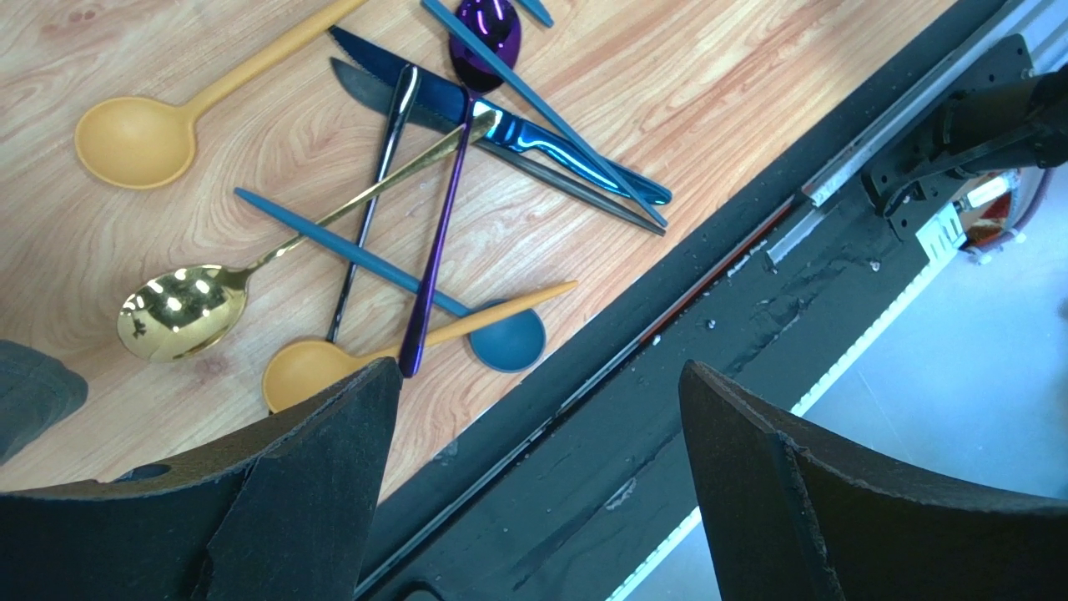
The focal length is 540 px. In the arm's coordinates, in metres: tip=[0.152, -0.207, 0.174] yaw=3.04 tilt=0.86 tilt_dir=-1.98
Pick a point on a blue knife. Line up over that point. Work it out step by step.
Blue knife: at (521, 136)
Spot straight below the gripper: (440, 319)
Error right in the image ≈ 0.045 m
Error up in the image ≈ 0.104 m
Image right, in the arm's axes = (cos(yaw), sin(yaw)) = (cos(3.04), sin(3.04)) = (-0.995, 0.101)
Image up, in the arm's axes = (-sin(yaw), cos(yaw)) = (-0.101, -0.995)
Move = error right * image right + error up * image up = 0.045 * (-0.995, 0.101) + 0.104 * (-0.101, -0.995) = (-0.055, -0.099) m
Target = tip + move = (0.152, -0.207) + (-0.055, -0.099) = (0.097, -0.306) m
Distance to move = sqrt((-0.055)^2 + (-0.099)^2) = 0.113 m
Lined up to begin with (within 0.02 m)? 0.113 >= 0.02, so no
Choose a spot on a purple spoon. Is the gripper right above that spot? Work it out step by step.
Purple spoon: at (491, 27)
Spot straight below the gripper: (440, 319)
Error right in the image ≈ 0.024 m
Error up in the image ≈ 0.157 m
Image right, in the arm's axes = (cos(yaw), sin(yaw)) = (cos(3.04), sin(3.04)) = (-0.995, 0.101)
Image up, in the arm's axes = (-sin(yaw), cos(yaw)) = (-0.101, -0.995)
Move = error right * image right + error up * image up = 0.024 * (-0.995, 0.101) + 0.157 * (-0.101, -0.995) = (-0.040, -0.154) m
Target = tip + move = (0.152, -0.207) + (-0.040, -0.154) = (0.112, -0.361) m
Distance to move = sqrt((-0.040)^2 + (-0.154)^2) = 0.159 m
Lined up (within 0.02 m)? 0.159 >= 0.02, so no
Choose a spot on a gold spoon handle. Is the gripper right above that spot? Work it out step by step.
Gold spoon handle: at (487, 119)
Spot straight below the gripper: (440, 319)
Error right in the image ≈ 0.023 m
Error up in the image ≈ 0.110 m
Image right, in the arm's axes = (cos(yaw), sin(yaw)) = (cos(3.04), sin(3.04)) = (-0.995, 0.101)
Image up, in the arm's axes = (-sin(yaw), cos(yaw)) = (-0.101, -0.995)
Move = error right * image right + error up * image up = 0.023 * (-0.995, 0.101) + 0.110 * (-0.101, -0.995) = (-0.034, -0.107) m
Target = tip + move = (0.152, -0.207) + (-0.034, -0.107) = (0.118, -0.314) m
Distance to move = sqrt((-0.034)^2 + (-0.107)^2) = 0.112 m
Lined up (within 0.02 m)? 0.112 >= 0.02, so no
